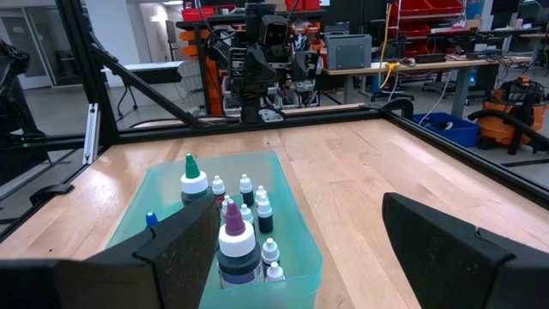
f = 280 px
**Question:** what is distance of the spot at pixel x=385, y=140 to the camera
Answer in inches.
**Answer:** 24.2

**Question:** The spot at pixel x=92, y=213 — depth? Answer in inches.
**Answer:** 16.5

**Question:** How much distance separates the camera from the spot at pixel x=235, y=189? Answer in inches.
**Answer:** 17.7

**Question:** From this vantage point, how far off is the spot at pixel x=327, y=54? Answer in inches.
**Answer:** 90.1

